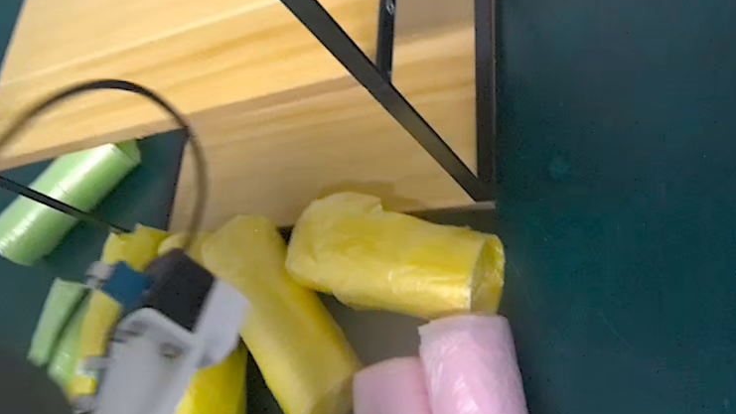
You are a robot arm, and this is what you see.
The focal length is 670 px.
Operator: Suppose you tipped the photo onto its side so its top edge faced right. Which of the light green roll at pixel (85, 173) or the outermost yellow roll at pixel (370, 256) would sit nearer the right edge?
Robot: the light green roll
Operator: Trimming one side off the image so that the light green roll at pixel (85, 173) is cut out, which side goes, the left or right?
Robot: left
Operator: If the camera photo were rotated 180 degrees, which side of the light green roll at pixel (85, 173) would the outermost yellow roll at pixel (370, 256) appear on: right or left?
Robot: left
